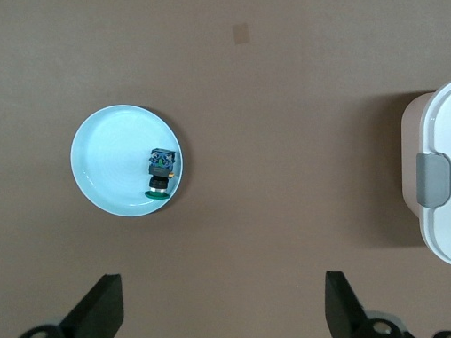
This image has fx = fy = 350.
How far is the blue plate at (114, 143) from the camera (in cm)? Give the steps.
Actual size ≈ 18.7 cm
Edges: (88, 198), (164, 122)
Size in the image = √((164 - 88)² + (198 - 122)²) = 107 px
Distance = focal length · actual size / size in the image = 350 · 18.7 / 107 = 61.2 cm
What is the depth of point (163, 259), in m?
0.605
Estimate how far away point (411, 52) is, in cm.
53.1
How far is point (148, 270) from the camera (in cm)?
60.9
